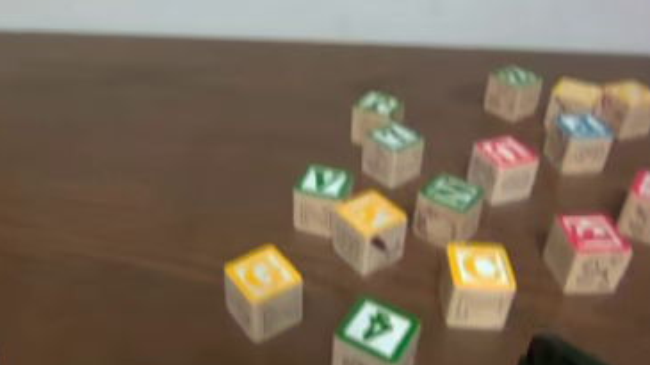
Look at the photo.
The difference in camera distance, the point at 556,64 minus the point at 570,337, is 263 mm.
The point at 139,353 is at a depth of 284 mm.
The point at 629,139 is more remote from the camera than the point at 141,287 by 141 mm.
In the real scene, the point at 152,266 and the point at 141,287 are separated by 17 mm, point to point.
